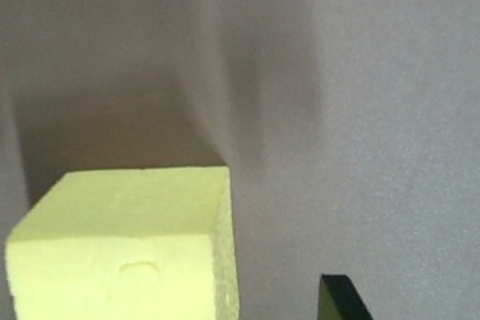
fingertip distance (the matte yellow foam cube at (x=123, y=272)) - 19 mm
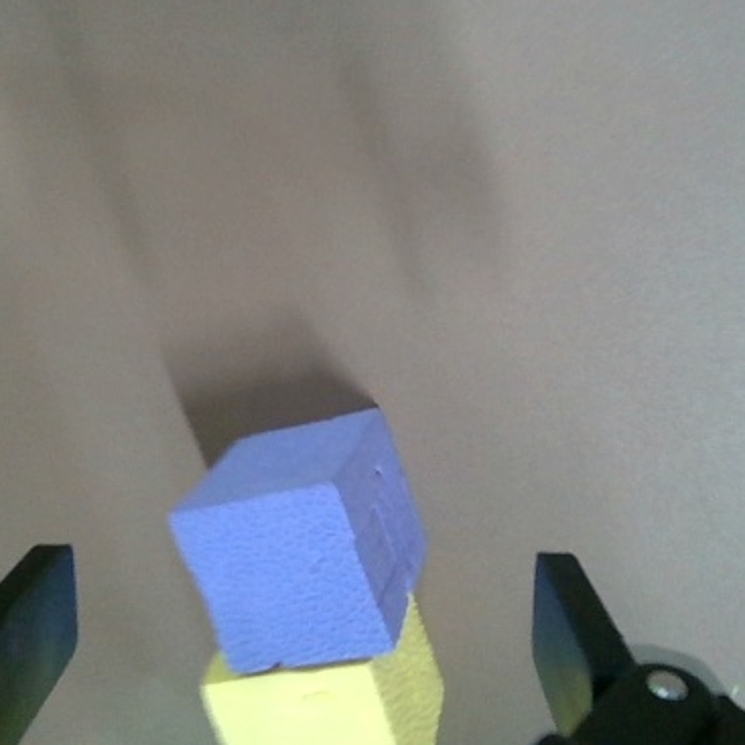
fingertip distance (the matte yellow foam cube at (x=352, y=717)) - 105 mm
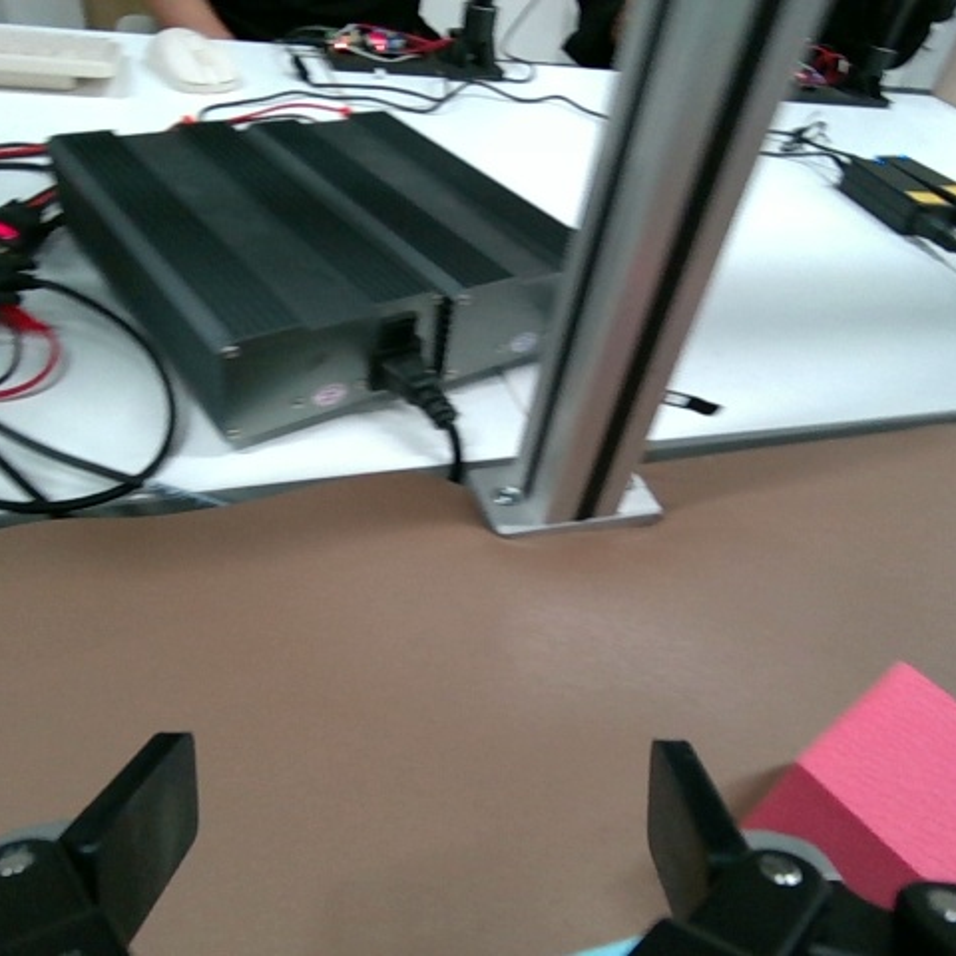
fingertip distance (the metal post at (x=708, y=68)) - 200 mm
